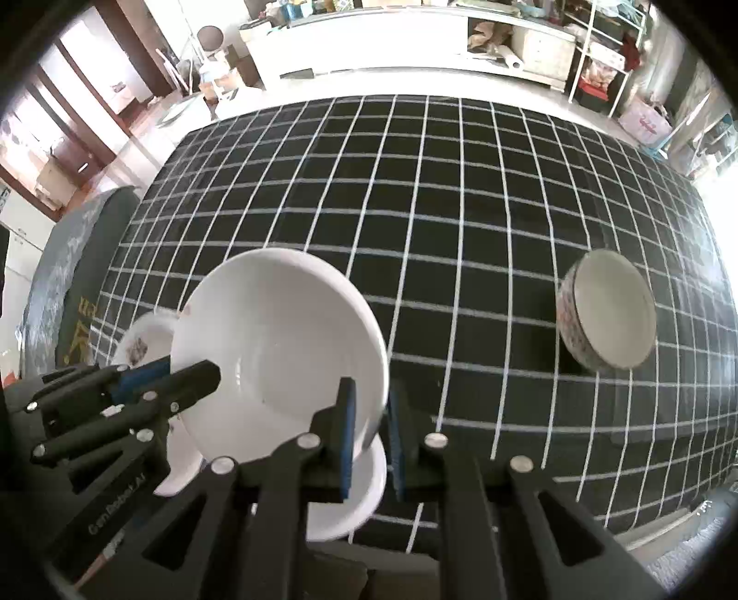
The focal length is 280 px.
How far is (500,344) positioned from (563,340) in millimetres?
58

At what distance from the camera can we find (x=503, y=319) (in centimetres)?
23.3

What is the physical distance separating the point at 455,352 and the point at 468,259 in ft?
0.30

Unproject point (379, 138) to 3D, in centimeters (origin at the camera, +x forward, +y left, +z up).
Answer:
(32.5, -1.3, 23.2)

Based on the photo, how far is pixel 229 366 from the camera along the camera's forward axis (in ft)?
0.50

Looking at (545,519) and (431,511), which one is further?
(431,511)

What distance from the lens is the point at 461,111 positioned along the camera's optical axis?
0.33 m

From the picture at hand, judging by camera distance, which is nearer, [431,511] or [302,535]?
[302,535]

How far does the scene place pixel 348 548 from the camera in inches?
7.29

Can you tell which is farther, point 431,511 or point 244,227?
point 244,227

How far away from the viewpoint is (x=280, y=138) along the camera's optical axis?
14.12 inches

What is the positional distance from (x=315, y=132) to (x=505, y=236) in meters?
0.30

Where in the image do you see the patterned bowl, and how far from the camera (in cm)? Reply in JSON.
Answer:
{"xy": [604, 309], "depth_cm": 17.3}

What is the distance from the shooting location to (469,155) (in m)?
0.30

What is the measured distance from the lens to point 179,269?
0.31 metres

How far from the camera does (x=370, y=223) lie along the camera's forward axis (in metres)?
0.28

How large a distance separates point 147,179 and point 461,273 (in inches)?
84.30

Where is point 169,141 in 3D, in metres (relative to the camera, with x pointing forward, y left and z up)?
(1.302, 1.373, 1.176)
